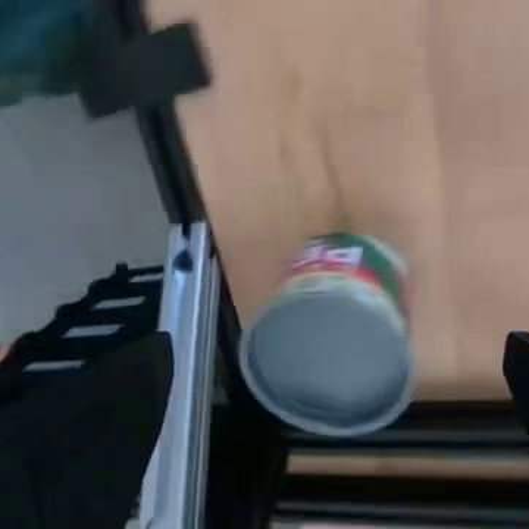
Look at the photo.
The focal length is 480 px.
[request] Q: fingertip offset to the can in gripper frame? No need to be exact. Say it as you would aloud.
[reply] zero centimetres left / three centimetres down / five centimetres forward
